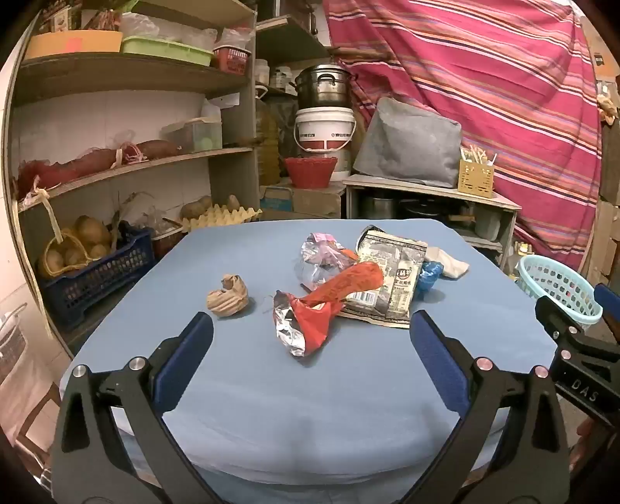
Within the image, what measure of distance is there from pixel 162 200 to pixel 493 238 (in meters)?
1.363

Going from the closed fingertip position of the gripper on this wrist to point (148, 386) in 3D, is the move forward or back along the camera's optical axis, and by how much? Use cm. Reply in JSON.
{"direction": "back", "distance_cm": 7.5}

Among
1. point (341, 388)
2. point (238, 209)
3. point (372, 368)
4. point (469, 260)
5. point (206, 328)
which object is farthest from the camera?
point (238, 209)

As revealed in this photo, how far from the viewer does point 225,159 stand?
36.81 inches

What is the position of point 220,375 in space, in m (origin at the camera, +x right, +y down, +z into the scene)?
(-0.093, 0.134, 0.211)

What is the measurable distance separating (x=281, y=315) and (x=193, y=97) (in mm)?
998

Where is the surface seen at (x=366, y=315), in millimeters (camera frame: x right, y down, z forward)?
(73, 88, 293)

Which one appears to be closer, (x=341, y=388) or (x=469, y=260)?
(x=341, y=388)

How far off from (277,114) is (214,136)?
50.8 centimetres

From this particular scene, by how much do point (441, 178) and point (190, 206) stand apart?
3.360 feet

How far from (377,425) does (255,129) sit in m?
0.965

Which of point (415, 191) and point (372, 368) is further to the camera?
point (415, 191)

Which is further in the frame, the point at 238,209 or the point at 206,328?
the point at 238,209

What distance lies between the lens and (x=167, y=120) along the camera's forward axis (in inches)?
27.31

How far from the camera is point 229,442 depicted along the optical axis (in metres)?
0.142

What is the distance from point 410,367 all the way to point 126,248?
1.986 ft

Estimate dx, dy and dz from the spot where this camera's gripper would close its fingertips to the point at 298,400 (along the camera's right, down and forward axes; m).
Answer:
(-0.010, 0.107, 0.058)

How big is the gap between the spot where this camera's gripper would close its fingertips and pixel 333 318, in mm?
180

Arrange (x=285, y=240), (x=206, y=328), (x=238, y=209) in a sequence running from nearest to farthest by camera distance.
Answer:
(x=206, y=328), (x=285, y=240), (x=238, y=209)

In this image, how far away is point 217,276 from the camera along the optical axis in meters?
0.400

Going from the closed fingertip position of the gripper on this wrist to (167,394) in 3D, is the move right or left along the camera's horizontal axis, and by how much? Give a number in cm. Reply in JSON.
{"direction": "left", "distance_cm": 4.9}

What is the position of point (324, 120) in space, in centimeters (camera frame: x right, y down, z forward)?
(6.8, -58.8, 100.3)

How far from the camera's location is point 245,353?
243 millimetres

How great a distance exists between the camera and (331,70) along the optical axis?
902 mm

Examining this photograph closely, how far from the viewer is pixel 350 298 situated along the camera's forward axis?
30.3 cm

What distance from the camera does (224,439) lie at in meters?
0.144

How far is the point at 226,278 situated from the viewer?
1.021ft
